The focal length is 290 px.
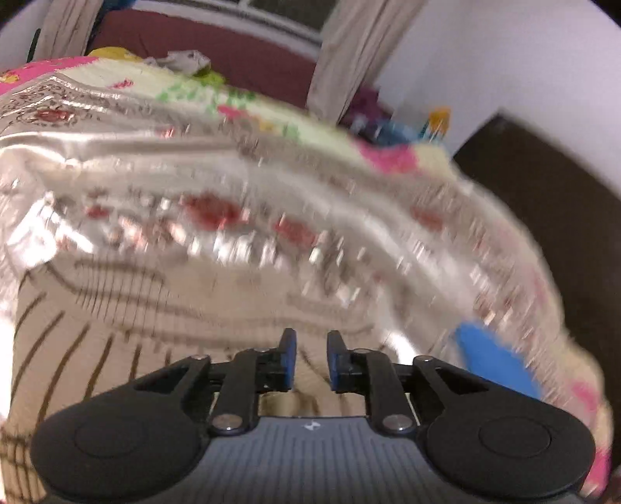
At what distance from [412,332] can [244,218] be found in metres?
0.299

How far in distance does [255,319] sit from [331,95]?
1832mm

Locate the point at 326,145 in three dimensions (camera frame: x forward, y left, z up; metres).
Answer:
(0.878, -0.048, 0.395)

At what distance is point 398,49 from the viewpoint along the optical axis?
5.458 feet

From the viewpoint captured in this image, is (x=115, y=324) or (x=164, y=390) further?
(x=115, y=324)

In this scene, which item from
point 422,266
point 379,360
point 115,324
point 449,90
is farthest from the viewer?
point 449,90

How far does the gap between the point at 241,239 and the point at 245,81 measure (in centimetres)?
168.0

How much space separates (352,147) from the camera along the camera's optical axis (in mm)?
1008

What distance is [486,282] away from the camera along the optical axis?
2.009ft

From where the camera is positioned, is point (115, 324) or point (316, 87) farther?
point (316, 87)

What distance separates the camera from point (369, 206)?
2.194 feet

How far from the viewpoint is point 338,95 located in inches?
65.37

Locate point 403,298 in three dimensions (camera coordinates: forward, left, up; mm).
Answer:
(468, -152, -49)

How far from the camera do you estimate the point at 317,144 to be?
33.28 inches

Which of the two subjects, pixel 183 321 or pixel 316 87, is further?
pixel 316 87

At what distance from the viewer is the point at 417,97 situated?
1.741 meters

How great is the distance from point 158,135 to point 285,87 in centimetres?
153.5

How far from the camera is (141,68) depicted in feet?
2.517

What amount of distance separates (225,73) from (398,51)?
127.9cm

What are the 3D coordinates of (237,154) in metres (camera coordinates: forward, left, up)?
(0.562, 0.156, 0.239)

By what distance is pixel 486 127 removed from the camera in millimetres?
1157

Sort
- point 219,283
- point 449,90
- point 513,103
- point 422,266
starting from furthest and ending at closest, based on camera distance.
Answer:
point 449,90 > point 513,103 > point 422,266 > point 219,283

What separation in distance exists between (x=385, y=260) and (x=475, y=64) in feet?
5.834
